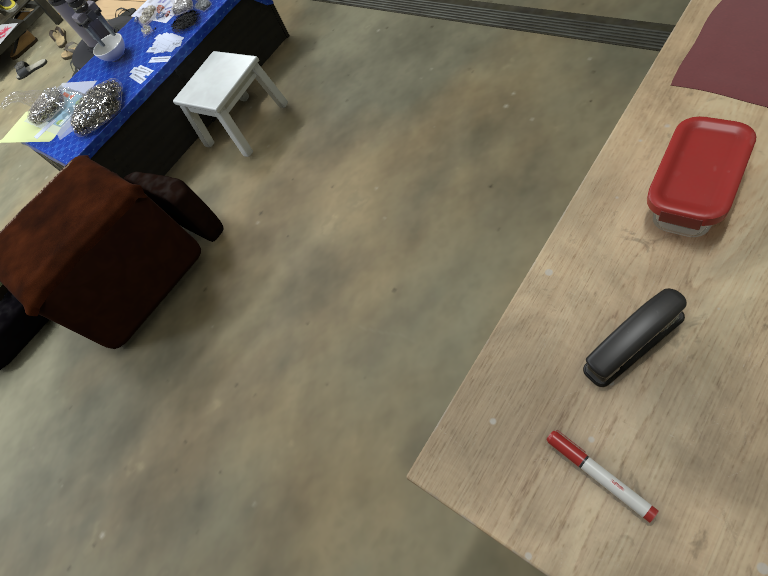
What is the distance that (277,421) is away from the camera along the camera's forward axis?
1653 mm

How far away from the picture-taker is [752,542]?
53.4 cm

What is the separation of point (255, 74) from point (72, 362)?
4.663ft

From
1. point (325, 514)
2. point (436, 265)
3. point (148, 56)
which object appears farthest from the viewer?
point (148, 56)

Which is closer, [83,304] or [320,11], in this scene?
[83,304]

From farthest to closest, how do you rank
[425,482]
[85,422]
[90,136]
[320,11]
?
1. [320,11]
2. [90,136]
3. [85,422]
4. [425,482]

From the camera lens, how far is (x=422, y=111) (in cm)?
213.4

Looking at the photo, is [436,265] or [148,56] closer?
[436,265]

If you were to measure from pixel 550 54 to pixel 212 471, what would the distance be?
201.3cm

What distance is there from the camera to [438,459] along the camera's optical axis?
66.7 cm

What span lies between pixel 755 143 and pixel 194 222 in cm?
180.3

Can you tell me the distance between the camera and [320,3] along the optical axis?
2758 mm

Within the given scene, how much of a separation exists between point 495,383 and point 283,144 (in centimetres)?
188.0

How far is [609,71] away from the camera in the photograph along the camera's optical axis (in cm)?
194.0

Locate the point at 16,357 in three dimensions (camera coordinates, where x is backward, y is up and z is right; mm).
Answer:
(-2150, -293, -1548)

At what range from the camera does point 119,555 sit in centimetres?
159.5

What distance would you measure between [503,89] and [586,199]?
1.445 m

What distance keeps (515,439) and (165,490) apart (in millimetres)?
1410

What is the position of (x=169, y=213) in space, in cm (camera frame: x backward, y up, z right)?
(-210.1, 30.7, -88.3)

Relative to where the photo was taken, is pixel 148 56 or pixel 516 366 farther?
pixel 148 56

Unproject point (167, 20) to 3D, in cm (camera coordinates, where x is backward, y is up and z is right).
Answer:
(-240.8, 126.2, -102.1)

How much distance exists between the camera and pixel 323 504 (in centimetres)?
148.4

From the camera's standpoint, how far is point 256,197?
2183mm
